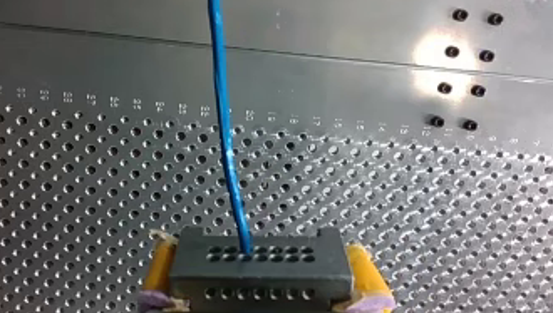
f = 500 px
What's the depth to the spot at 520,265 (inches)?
19.8 inches
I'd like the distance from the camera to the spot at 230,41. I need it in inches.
17.0 inches
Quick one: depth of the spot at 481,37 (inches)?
17.4 inches
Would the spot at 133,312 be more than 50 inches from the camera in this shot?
nope
